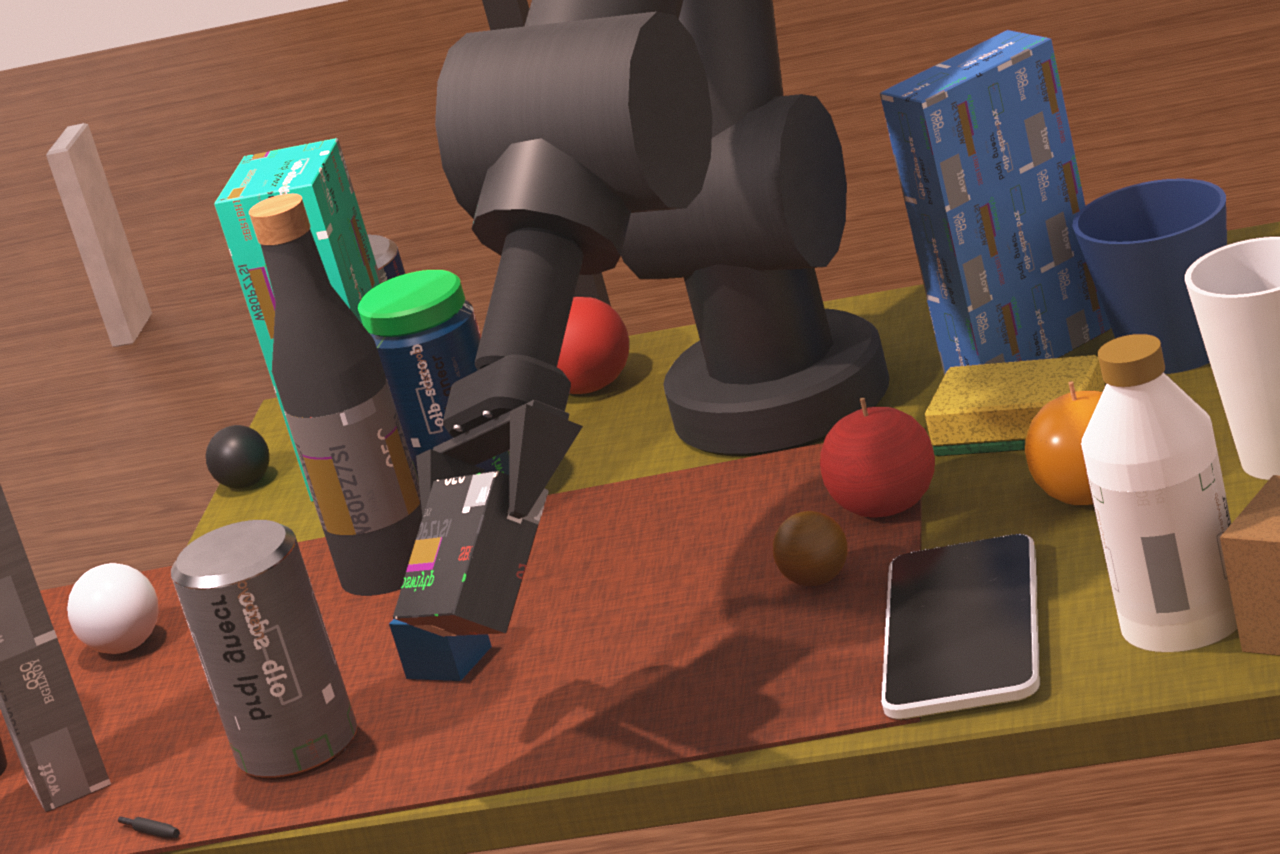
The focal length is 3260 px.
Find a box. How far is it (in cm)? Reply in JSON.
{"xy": [468, 558], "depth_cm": 155.7}
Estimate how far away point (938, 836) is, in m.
3.216
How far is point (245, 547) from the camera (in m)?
1.661
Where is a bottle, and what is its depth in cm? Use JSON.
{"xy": [338, 409], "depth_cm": 180.7}
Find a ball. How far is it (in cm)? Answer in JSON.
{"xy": [113, 608], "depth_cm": 184.0}
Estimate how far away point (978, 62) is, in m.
1.856
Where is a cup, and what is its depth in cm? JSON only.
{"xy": [1153, 259], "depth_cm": 182.4}
